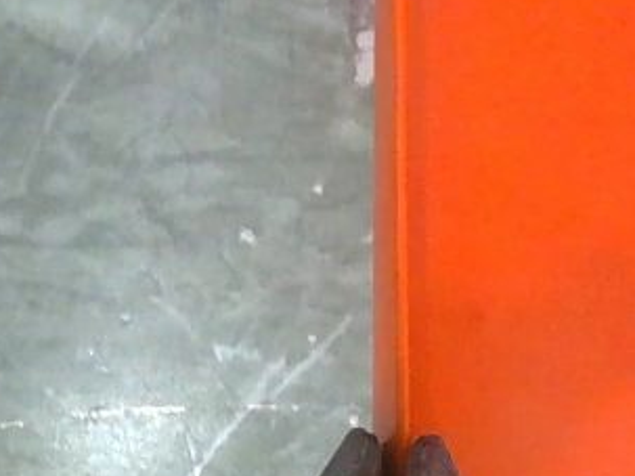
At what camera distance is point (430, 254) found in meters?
0.164

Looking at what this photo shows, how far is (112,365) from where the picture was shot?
10.09 inches

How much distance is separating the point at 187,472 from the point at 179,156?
0.296 feet

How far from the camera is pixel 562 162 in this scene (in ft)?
0.550

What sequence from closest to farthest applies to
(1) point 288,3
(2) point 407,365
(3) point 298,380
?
(2) point 407,365
(1) point 288,3
(3) point 298,380

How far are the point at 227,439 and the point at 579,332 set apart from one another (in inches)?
4.95

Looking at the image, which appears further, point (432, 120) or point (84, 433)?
point (84, 433)

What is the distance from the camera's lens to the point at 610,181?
16.9 centimetres

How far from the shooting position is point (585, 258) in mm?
169

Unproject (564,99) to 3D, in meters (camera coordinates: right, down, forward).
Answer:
(0.046, -0.026, 0.168)

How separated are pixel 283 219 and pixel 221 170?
0.067 feet

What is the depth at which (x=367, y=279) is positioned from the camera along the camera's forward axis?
0.821ft

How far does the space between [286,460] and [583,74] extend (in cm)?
14.6

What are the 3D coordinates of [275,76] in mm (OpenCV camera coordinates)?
(-10, -40, 240)

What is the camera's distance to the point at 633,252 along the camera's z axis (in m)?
0.170

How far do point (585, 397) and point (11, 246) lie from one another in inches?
6.16

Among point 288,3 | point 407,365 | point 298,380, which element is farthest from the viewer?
point 298,380

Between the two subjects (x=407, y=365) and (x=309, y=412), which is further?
(x=309, y=412)

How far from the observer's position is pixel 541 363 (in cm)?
16.7

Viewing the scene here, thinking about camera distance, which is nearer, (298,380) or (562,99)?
(562,99)

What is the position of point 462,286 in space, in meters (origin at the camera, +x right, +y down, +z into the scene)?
(0.027, 0.009, 0.164)

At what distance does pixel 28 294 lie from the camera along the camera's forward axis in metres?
0.253

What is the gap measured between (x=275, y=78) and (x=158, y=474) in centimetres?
11.6
